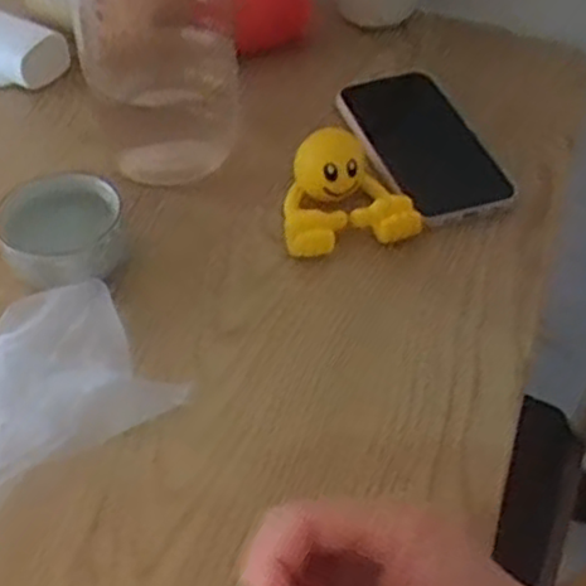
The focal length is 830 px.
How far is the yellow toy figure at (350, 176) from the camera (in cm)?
57.0
